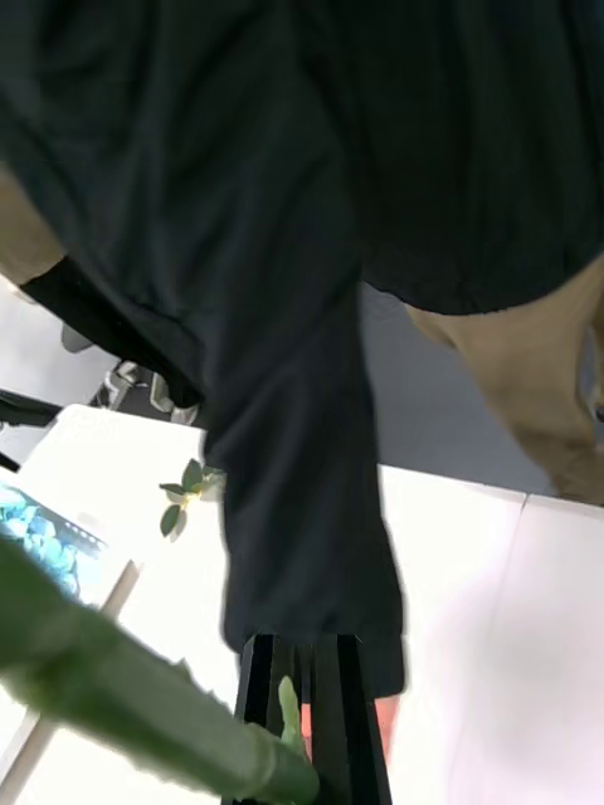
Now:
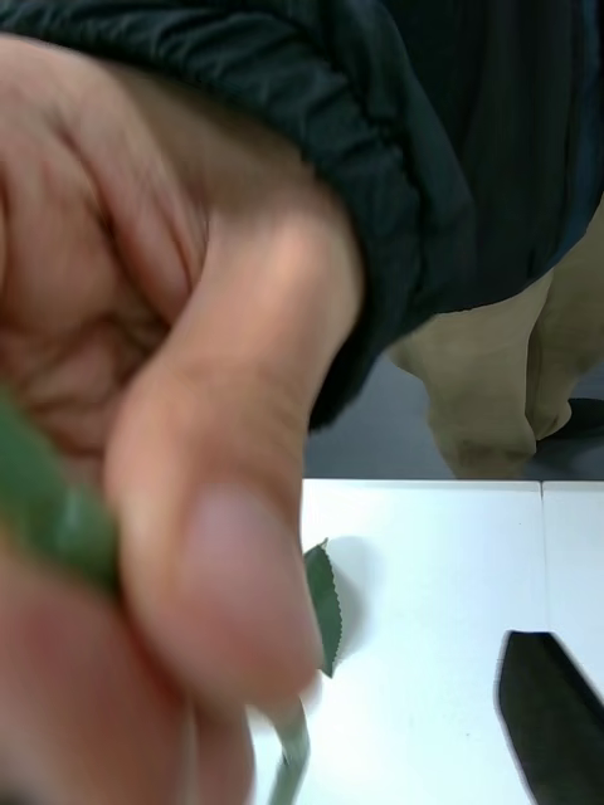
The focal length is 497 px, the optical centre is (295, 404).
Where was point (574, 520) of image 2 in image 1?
[544, 535]
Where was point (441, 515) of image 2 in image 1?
[429, 508]
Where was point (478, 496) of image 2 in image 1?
[466, 497]
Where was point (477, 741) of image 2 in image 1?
[405, 701]
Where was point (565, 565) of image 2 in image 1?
[522, 575]
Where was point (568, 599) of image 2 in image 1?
[514, 605]
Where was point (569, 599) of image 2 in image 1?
[516, 606]
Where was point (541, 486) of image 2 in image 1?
[526, 497]
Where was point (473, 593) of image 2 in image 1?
[437, 582]
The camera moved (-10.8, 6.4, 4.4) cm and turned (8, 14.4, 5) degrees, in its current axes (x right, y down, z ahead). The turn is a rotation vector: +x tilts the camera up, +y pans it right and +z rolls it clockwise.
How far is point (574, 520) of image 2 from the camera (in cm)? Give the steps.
Same point in image 1: (544, 535)
Lens distortion: small
Corrected for the turn = (544, 535) rotated by (-8, -14.4, -5) degrees = (422, 581)
Disparity in x = 422 - 574 = -152 px
Pixels from centre = 422 - 295 = 127 px
Depth = (focal length * move right - pixels from centre * move ahead) / disparity = (497 * (-10.8) - 127 * 4.4) / (-152) = (-5367.6 - 558.8) / (-152) = -5926.4 / (-152) = 39.0 cm
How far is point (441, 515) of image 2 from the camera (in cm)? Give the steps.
Same point in image 1: (429, 508)
Lens distortion: small
Corrected for the turn = (429, 508) rotated by (-8, -14.4, -5) degrees = (315, 571)
Disparity in x = 315 - 441 = -126 px
Pixels from centre = 315 - 295 = 20 px
Depth = (focal length * move right - pixels from centre * move ahead) / disparity = (497 * (-10.8) - 20 * 4.4) / (-126) = (-5367.6 - 88) / (-126) = -5455.6 / (-126) = 43.3 cm
